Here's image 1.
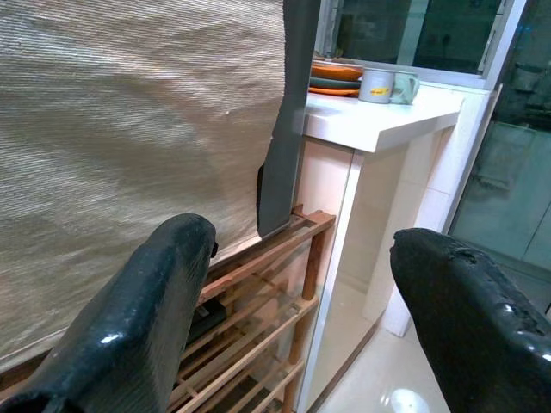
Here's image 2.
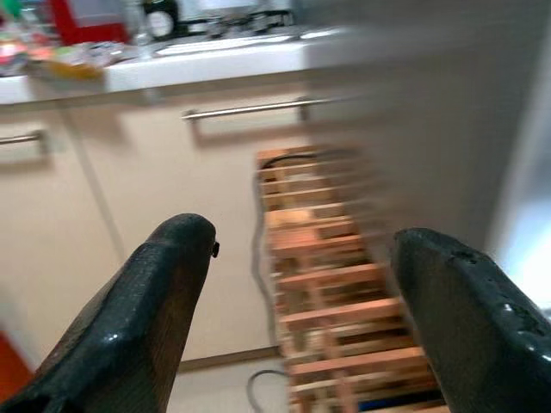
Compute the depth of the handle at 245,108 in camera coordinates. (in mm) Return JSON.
{"estimate_mm": 568}

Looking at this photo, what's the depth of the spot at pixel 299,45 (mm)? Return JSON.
{"estimate_mm": 535}

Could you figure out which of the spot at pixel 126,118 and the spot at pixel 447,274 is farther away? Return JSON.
{"estimate": "spot at pixel 126,118"}

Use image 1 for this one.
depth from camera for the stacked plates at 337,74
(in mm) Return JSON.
{"estimate_mm": 887}

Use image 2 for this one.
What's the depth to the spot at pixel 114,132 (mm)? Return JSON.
{"estimate_mm": 578}

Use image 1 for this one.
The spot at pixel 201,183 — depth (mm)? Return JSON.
{"estimate_mm": 343}

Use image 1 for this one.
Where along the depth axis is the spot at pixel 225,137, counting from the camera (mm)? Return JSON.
{"estimate_mm": 338}

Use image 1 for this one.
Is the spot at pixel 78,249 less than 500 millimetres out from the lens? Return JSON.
{"estimate": true}

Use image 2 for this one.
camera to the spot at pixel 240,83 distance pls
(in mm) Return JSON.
{"estimate_mm": 558}

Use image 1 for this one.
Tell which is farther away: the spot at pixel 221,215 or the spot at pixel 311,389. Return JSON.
{"estimate": "spot at pixel 311,389"}

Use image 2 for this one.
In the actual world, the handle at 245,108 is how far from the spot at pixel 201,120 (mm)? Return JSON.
{"estimate_mm": 79}

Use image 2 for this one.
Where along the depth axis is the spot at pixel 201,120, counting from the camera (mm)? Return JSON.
{"estimate_mm": 582}

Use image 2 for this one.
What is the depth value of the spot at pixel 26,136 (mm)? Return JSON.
{"estimate_mm": 560}

